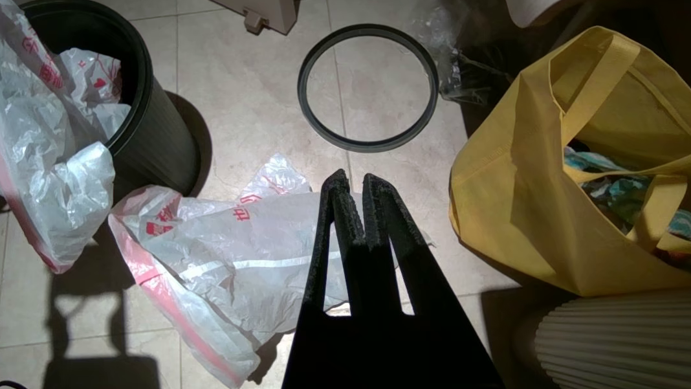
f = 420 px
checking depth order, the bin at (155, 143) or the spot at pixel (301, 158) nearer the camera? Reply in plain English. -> Between the bin at (155, 143) and the spot at pixel (301, 158), the one more in the foreground is the bin at (155, 143).
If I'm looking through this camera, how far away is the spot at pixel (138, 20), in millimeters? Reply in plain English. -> The camera is separated from the spot at pixel (138, 20) by 802 mm.
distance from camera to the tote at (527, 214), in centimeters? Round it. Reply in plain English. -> The distance from the camera to the tote at (527, 214) is 57 cm.
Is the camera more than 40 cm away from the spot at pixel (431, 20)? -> Yep.
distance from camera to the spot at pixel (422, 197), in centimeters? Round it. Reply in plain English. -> The depth of the spot at pixel (422, 197) is 72 cm.
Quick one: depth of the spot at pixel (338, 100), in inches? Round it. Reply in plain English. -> The camera sees the spot at pixel (338, 100) at a depth of 30 in.
